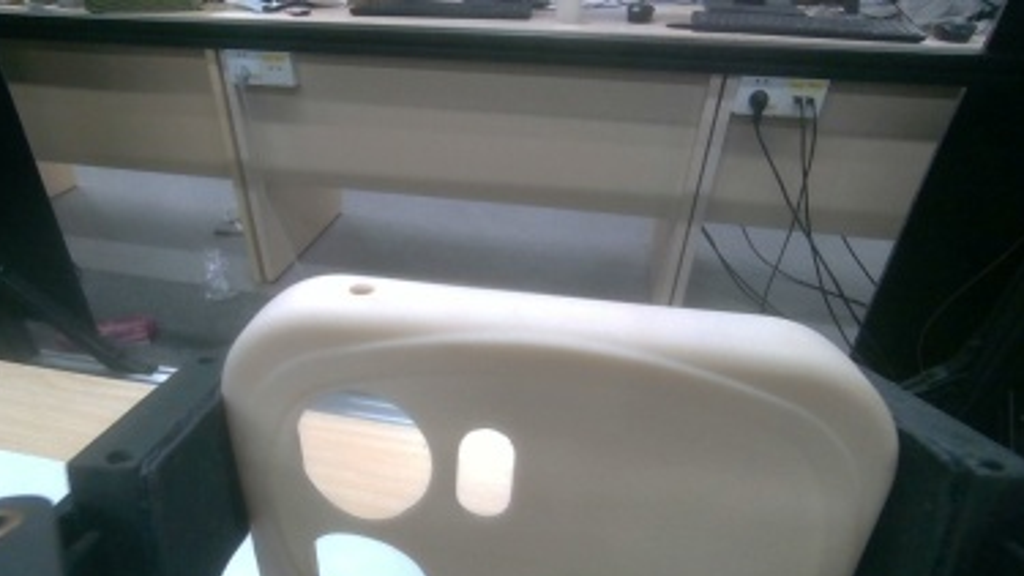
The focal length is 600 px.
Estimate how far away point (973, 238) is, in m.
0.979
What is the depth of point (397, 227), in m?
2.207
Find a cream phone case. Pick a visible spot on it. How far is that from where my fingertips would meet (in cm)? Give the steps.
Where the fingertips would meet: pixel (505, 362), depth ≈ 11.2 cm
Cream phone case: pixel (563, 479), depth ≈ 7.1 cm
Ahead = object depth − fingertip depth = 7.1 − 11.2 = -4.1 cm
Right of the fingertips ≈ 0.4 cm
Down from the fingertips ≈ 1.1 cm
Distance = √(ahead² + right² + down²) = √((-4.1)² + 0.4² + 1.1²) = 4.3 cm
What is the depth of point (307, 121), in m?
1.532
